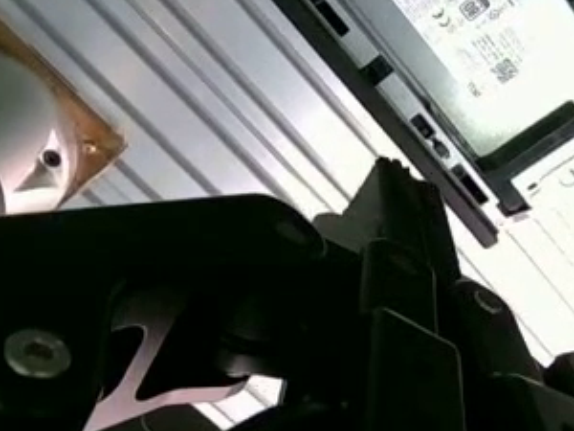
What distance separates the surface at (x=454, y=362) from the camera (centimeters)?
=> 9.4cm.
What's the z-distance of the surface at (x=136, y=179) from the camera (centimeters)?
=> 60.4cm.
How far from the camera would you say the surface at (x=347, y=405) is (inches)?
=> 3.5in.
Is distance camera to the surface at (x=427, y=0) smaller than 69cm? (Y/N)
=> Y.
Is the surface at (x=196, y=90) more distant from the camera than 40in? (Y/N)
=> N.
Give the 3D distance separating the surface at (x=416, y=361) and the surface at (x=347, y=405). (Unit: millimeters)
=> 10mm.
